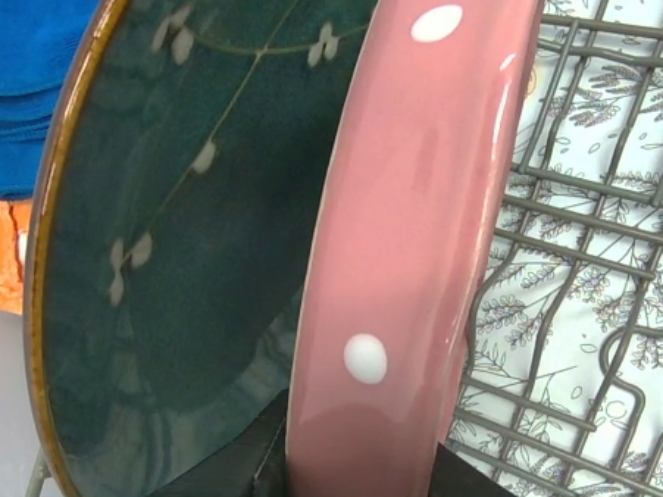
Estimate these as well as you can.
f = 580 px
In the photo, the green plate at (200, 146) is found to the left of the gripper.
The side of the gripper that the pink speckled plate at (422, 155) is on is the right.
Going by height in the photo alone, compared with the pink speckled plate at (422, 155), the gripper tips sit lower.
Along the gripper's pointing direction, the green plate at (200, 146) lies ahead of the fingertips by 3.4 centimeters.
